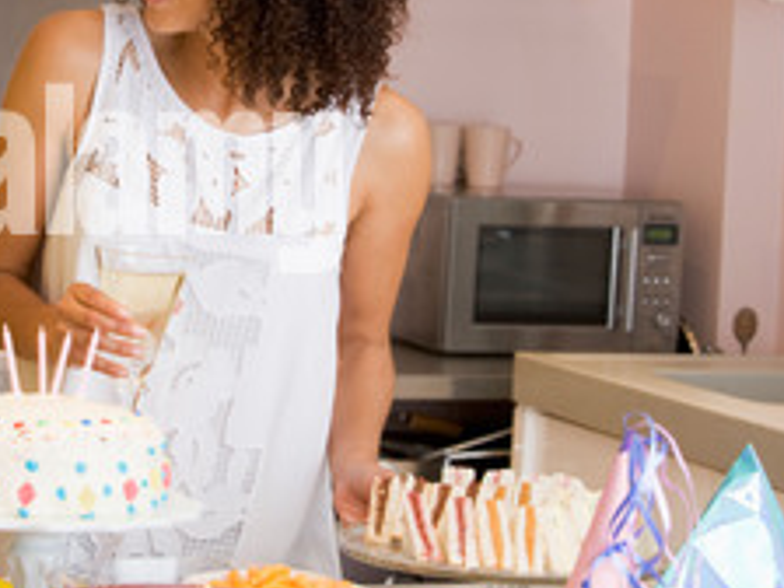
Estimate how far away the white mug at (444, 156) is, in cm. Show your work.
Endpoints: (445, 121), (448, 191)
Actual span ≈ 13.0 cm
Span in the image = √((448 - 445)² + (191 - 121)²) = 70 px
Focal length ≈ 2160 px
Distance = focal length × actual span / span in the image = 2160 × 13.0 / 70 = 401.1 cm
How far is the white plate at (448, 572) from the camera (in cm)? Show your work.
Endpoints: (337, 538), (563, 584)
Actual span ≈ 18.6 cm
Span in the image = √((563 - 337)² + (584 - 538)²) = 231 px
Distance = focal length × actual span / span in the image = 2160 × 18.6 / 231 = 173.9 cm
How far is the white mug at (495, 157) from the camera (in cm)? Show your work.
Endpoints: (490, 122), (490, 193)
Actual span ≈ 12.9 cm
Span in the image = 193 - 122 = 71 px
Distance = focal length × actual span / span in the image = 2160 × 12.9 / 71 = 392.5 cm
